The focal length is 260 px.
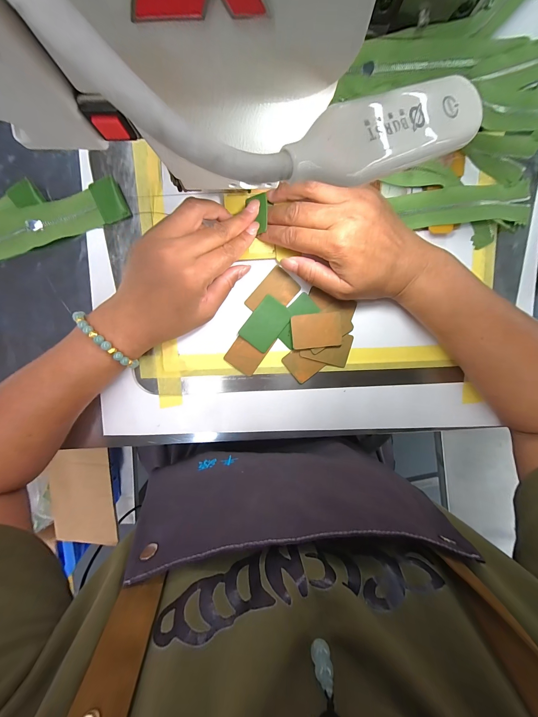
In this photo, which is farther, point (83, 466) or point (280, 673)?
point (83, 466)

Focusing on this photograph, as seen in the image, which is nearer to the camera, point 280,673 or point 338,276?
point 280,673

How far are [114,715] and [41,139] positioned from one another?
287 mm

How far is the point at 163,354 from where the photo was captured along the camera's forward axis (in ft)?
0.898

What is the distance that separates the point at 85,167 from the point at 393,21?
0.960 ft

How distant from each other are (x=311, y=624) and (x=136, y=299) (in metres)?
0.251

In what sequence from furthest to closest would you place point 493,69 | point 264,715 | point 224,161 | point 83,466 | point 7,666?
point 83,466 → point 493,69 → point 7,666 → point 264,715 → point 224,161

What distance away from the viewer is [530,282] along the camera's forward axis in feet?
0.942

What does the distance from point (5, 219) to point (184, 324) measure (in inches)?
7.60

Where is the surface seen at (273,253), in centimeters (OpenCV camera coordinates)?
(0.4, -10.4, 26.2)

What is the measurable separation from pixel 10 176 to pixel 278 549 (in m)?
0.397

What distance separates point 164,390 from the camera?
0.914 feet

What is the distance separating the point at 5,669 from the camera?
0.143 m

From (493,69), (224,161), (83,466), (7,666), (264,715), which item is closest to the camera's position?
(224,161)

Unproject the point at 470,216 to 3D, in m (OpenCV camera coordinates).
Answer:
(0.200, -0.141, 0.263)

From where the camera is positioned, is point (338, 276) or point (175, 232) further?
point (338, 276)

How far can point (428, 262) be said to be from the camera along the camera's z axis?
23.3 centimetres

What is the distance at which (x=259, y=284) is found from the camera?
270mm

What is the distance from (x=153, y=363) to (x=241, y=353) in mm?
92

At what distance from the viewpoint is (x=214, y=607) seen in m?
0.162

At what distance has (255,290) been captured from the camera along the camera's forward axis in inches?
10.65

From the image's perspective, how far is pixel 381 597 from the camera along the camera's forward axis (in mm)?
170

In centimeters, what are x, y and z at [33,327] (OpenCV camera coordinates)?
(-24.1, -3.1, 27.1)
